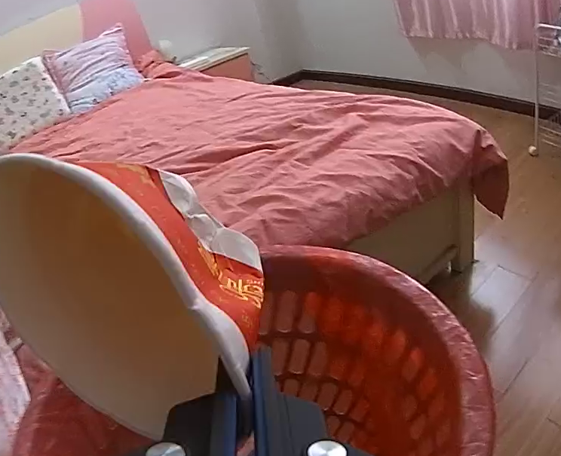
Query: Need the farther of the spot at (111,225) and the spot at (484,246) from the camera.
Result: The spot at (484,246) is further away.
Query: Need the farther of the spot at (57,77) and the spot at (293,19) from the camera.
Result: The spot at (293,19) is further away.
Query: Need the farther of the spot at (40,33) and the spot at (269,147) from the camera.
Result: The spot at (40,33) is further away.
Query: At what distance from the camera does the spot at (207,121) appear (metres)?
Result: About 1.45 m.
Query: What's the straight distance from the spot at (40,33) over to the spot at (484,246) (metres)?
Result: Roughly 2.26 m in a straight line.
